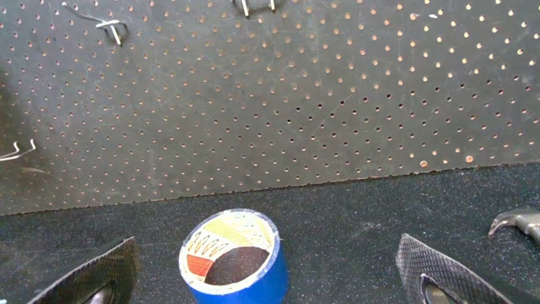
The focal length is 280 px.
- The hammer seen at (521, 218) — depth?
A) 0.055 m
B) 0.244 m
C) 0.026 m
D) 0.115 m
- B
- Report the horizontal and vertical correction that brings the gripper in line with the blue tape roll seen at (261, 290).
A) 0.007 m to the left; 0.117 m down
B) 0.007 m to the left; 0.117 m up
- A
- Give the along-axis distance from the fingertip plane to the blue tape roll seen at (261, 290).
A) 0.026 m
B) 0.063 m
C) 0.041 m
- B
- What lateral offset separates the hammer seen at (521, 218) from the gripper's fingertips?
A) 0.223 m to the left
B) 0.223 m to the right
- B
